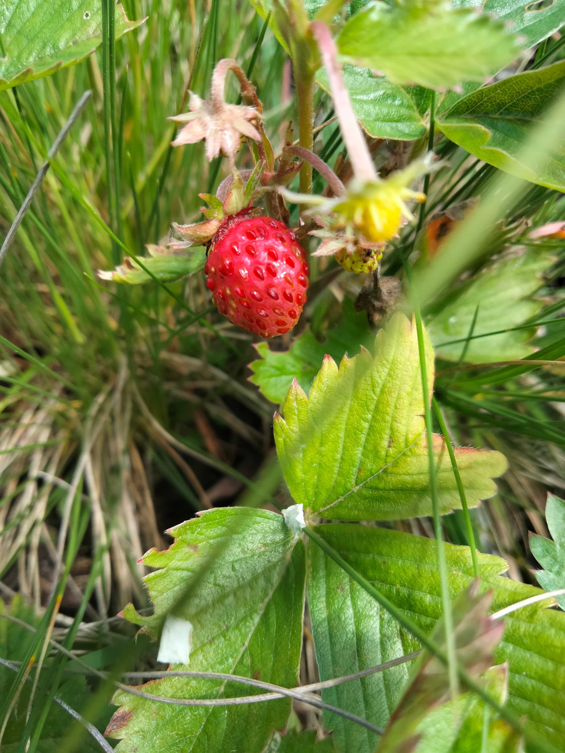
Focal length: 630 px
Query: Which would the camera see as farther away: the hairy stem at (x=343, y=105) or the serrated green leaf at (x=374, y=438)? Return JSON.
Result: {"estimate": "serrated green leaf"}
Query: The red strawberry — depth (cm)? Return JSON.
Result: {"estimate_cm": 7.5}
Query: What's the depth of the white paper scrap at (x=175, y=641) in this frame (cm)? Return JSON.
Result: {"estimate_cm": 8.0}
